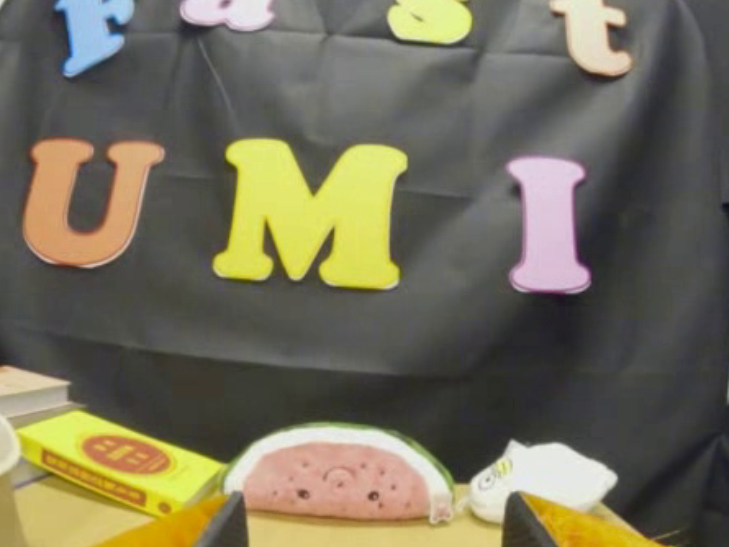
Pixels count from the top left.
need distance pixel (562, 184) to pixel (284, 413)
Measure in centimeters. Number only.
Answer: 74.3
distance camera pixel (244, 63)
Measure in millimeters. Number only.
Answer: 1039
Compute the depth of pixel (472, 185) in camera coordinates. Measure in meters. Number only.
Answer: 1.008
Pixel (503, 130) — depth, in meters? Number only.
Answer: 1.017
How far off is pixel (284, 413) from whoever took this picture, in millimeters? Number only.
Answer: 950
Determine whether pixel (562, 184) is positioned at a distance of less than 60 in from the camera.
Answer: yes
